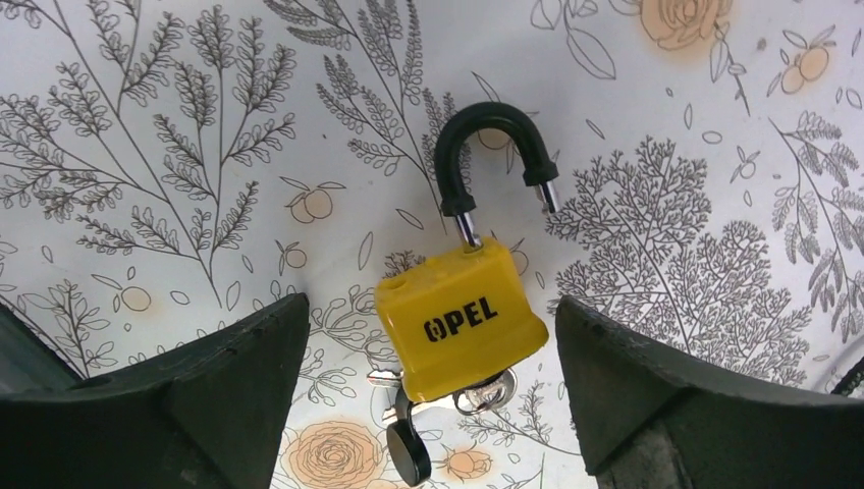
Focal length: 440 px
Quick one: lateral offset from the jaws to the yellow OPEL padlock? A rough figure will do. Reply in plain English.

Close to 1 cm to the right.

